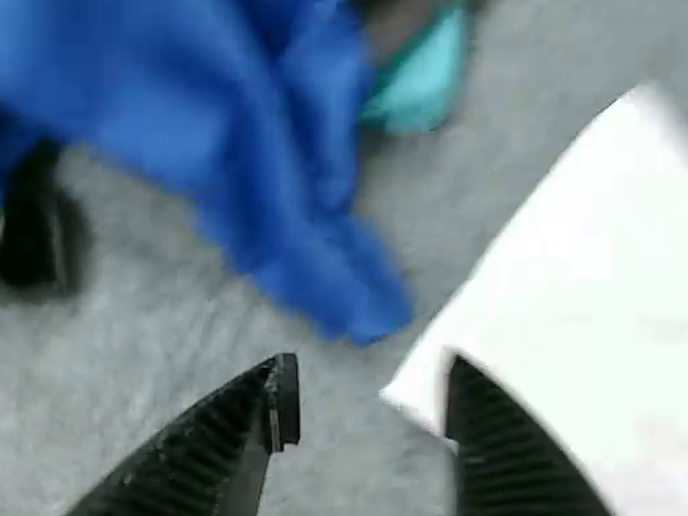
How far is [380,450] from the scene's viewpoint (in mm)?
226

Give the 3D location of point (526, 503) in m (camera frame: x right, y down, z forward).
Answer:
(0.025, 0.034, 0.086)

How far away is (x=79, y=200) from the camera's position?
21.9 cm

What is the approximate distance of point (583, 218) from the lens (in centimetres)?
23.6

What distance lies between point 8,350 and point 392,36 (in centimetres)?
17.5

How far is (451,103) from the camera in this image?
0.760 feet

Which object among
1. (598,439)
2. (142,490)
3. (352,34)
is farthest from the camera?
(598,439)

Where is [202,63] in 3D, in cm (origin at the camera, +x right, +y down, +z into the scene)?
(-3.9, -5.3, 16.5)

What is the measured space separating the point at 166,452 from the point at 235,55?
108 mm

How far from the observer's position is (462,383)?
121 millimetres

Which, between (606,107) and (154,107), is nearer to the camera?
(154,107)

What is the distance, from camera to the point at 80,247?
0.22 m

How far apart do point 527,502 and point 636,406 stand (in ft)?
0.57

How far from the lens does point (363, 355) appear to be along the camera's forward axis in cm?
22.7

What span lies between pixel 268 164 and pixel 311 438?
107mm

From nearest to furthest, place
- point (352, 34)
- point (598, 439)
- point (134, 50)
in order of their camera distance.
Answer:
point (134, 50), point (352, 34), point (598, 439)

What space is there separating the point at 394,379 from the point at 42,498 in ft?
0.44

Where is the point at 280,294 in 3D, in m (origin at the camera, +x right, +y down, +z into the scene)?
(-0.022, 0.013, 0.211)

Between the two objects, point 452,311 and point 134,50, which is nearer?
point 134,50

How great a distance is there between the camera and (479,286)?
23.2 centimetres

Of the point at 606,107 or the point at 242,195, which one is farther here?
the point at 606,107

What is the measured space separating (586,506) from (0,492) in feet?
0.68

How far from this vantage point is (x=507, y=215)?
233mm
